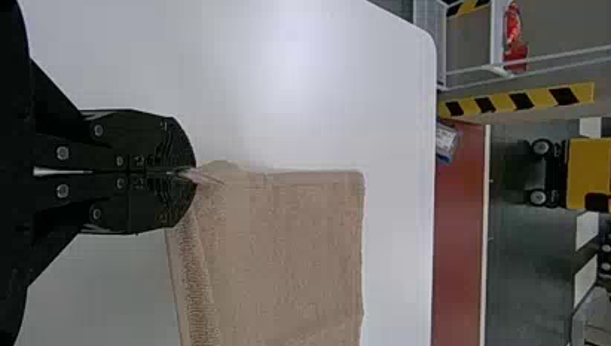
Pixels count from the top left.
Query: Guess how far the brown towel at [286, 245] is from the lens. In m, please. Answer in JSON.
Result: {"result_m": 0.37}
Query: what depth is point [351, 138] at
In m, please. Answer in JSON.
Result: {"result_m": 0.45}
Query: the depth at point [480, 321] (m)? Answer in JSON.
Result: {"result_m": 2.81}
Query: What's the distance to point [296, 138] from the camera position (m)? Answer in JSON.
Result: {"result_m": 0.39}
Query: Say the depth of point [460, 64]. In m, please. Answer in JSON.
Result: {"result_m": 2.01}
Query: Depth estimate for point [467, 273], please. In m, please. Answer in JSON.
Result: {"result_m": 2.59}
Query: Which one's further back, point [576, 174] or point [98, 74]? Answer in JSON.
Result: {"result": "point [576, 174]"}
